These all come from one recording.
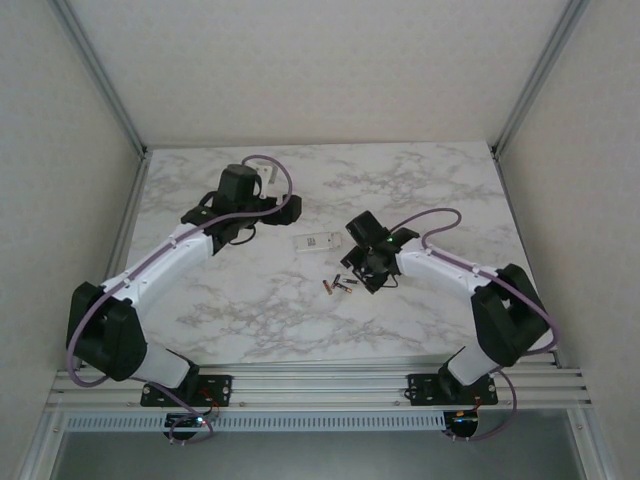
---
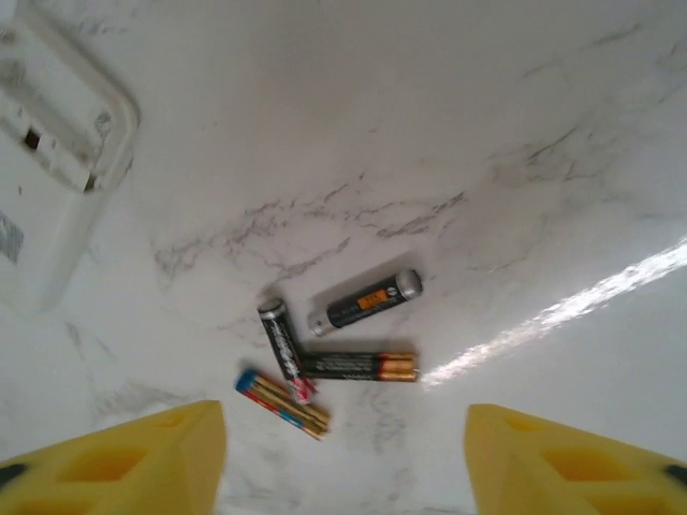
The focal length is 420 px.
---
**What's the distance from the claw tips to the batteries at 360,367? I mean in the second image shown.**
The distance from the fingertips to the batteries at 360,367 is 5.7 cm.

